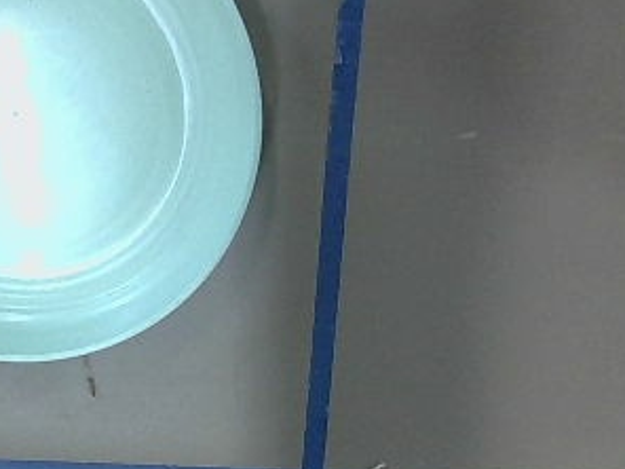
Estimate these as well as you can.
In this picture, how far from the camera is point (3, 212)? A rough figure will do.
That's 394 millimetres.

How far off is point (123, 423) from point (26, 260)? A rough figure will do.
Close to 91 millimetres.

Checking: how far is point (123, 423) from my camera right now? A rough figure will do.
439 millimetres or so.

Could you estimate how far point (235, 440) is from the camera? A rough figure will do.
I'd estimate 446 millimetres.

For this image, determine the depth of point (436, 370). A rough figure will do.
The camera is 441 millimetres from point (436, 370).

